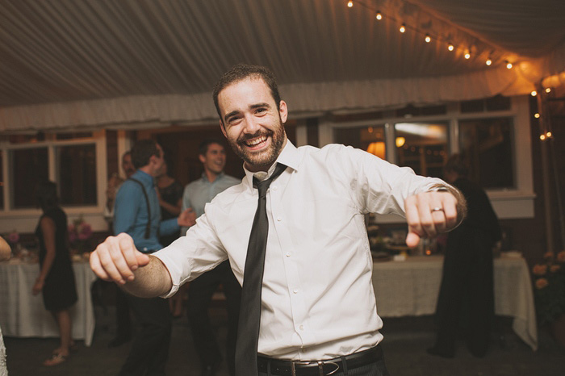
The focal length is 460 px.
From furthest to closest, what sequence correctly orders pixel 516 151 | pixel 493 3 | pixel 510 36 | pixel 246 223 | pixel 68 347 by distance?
pixel 516 151 > pixel 68 347 > pixel 510 36 > pixel 493 3 > pixel 246 223

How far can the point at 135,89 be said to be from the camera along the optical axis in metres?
4.52

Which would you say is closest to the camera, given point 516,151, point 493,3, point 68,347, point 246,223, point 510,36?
point 246,223

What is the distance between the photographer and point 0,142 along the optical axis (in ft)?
19.7

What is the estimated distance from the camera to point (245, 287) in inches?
51.5

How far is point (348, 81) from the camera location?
4410mm

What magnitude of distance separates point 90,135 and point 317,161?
5.04 meters

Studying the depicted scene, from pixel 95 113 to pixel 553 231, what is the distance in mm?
4823

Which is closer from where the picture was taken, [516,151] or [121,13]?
[121,13]

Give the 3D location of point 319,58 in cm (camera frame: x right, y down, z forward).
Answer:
(31, -108, 385)

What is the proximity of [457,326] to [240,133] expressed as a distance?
302 centimetres

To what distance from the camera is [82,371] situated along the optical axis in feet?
12.0

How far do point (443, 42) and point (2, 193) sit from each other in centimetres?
568

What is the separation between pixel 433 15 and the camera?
3.16m

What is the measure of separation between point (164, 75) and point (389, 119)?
240 cm

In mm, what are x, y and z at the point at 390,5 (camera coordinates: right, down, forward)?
(704, -1195, 3025)

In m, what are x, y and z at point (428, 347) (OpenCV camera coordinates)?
(1.25, 1.36, 3.96)

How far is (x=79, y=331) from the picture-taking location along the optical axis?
4.40m

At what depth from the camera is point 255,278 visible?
1293 mm

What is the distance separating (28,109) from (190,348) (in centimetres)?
313

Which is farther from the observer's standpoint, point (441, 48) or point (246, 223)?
point (441, 48)

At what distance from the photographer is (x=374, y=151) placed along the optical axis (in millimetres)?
5109

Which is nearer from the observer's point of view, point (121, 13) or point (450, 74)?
point (121, 13)
